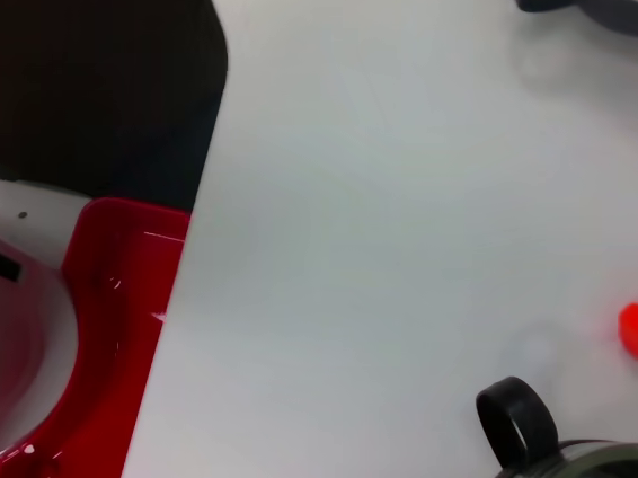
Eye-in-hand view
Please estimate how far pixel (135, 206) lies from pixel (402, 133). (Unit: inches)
Estimated: 21.8 inches.

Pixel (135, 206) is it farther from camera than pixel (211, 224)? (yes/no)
yes

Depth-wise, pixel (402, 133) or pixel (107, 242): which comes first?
pixel (402, 133)

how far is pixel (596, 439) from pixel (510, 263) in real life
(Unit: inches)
Approximately 2.8 inches.

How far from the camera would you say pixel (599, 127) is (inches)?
Approximately 10.8 inches.

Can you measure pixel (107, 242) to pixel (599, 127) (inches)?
24.8 inches or so.

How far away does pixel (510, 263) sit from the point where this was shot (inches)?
It's 10.3 inches away.

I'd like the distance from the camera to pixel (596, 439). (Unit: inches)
9.6 inches.

